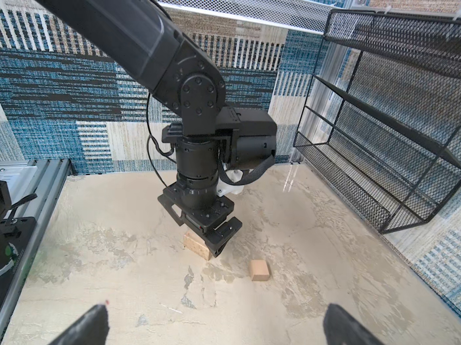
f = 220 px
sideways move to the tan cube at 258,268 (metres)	0.078 right
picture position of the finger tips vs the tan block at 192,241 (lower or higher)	lower
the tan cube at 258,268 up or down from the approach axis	down
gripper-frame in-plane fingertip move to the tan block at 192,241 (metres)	0.041 left and 0.175 down
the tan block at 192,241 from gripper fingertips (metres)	0.327
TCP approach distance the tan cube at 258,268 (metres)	0.235
